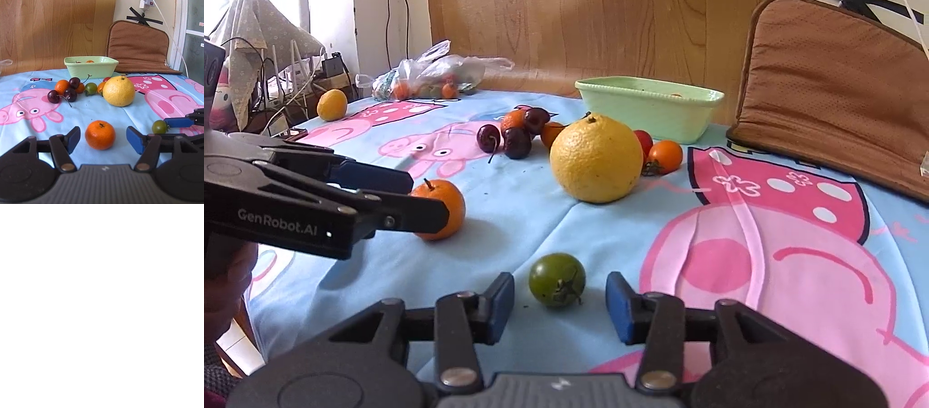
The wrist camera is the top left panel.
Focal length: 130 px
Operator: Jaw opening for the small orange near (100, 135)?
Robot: 0.041 metres.
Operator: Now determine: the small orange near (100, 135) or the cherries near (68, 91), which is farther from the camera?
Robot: The cherries.
